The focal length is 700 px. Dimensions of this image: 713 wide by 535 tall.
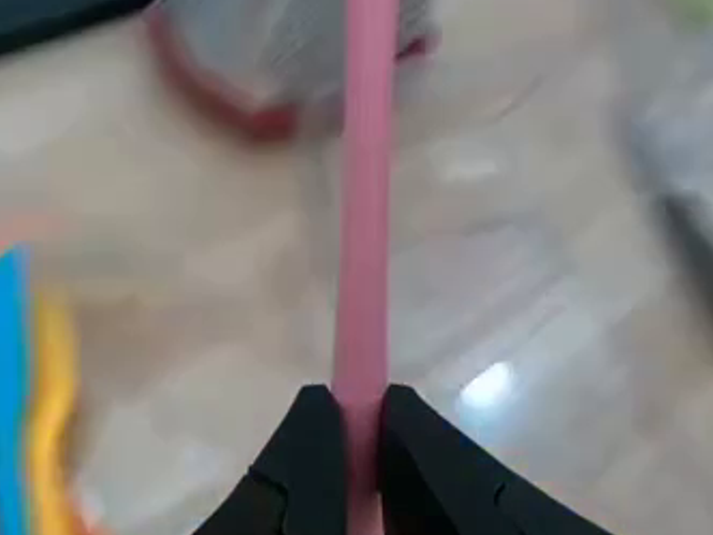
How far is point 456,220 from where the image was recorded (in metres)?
0.369

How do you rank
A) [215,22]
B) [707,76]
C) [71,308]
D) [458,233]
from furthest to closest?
[707,76] → [458,233] → [215,22] → [71,308]

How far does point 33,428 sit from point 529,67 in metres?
0.358

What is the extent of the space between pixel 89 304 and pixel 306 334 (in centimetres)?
9.6

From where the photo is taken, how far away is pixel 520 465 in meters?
0.301

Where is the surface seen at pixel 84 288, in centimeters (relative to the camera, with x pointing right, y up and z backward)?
(-12.0, -0.9, -29.8)

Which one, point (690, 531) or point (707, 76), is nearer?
point (690, 531)

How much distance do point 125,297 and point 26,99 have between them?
130mm

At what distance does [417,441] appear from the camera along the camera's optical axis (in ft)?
0.276

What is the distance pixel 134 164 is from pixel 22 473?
167mm

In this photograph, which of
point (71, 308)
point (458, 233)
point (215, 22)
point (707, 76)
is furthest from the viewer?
point (707, 76)

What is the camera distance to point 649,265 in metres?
0.381

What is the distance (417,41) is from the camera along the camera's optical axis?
1.322 ft

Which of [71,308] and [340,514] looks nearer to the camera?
[340,514]

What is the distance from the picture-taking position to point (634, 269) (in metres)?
0.377

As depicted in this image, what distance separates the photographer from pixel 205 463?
26.9 cm

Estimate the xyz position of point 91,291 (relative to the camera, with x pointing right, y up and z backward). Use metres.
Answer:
(-0.118, -0.010, -0.298)

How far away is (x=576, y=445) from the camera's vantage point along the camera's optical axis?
0.311 m

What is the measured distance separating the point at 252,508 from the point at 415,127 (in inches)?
13.81

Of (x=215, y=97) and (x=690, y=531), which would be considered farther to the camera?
(x=215, y=97)

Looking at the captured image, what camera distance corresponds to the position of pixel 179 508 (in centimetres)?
25.7

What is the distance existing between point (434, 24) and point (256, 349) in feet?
0.855

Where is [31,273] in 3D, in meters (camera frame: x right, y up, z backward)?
(-0.144, -0.003, -0.296)
